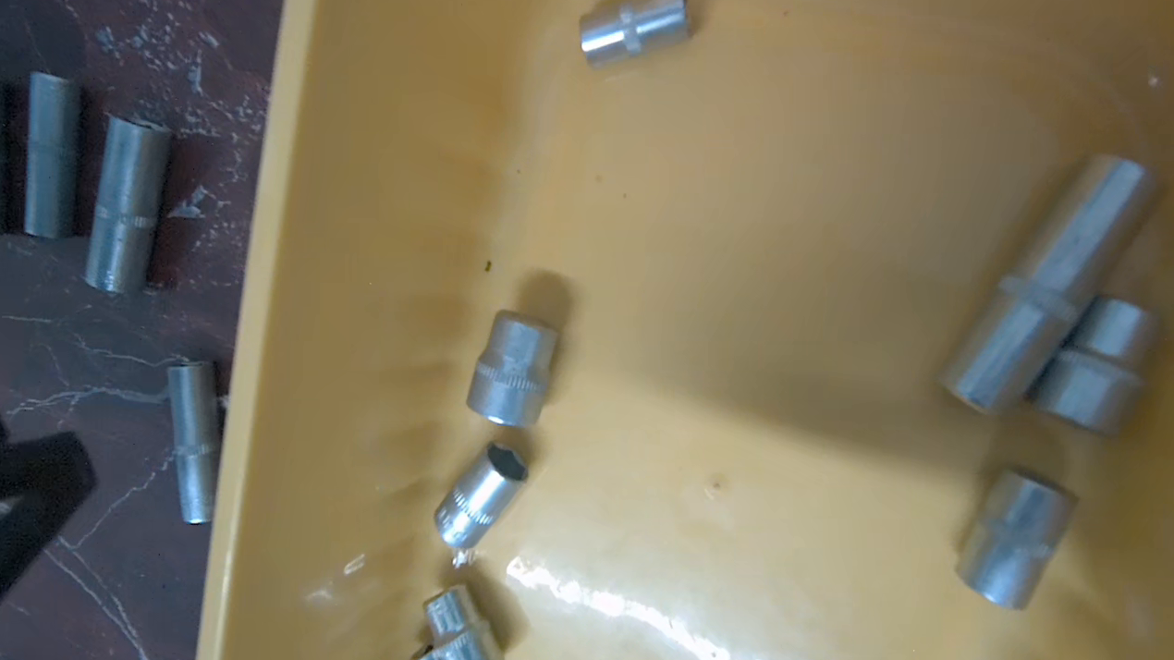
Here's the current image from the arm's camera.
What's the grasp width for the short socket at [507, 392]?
The short socket at [507, 392] measures 0.018 m across.

